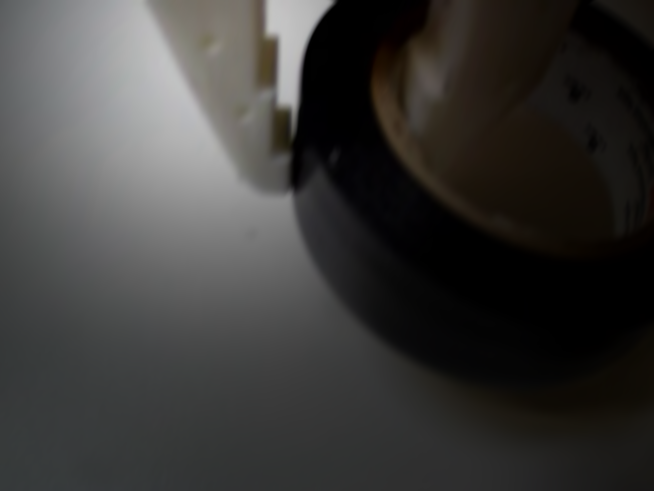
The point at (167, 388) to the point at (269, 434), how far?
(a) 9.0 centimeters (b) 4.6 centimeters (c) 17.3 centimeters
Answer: (b)
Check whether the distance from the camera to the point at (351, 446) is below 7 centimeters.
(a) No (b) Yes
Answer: (a)
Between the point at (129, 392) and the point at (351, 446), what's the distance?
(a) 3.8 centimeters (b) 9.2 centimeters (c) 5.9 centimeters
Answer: (b)
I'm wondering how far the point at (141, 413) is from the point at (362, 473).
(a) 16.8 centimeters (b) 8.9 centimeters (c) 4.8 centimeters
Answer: (b)
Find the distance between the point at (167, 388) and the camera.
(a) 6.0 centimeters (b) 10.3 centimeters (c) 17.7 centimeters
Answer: (b)
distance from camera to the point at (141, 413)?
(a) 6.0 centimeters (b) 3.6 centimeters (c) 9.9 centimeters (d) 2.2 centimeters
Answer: (c)
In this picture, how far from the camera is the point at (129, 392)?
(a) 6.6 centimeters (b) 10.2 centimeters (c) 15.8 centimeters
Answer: (b)
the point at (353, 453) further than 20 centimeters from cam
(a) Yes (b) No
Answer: (b)
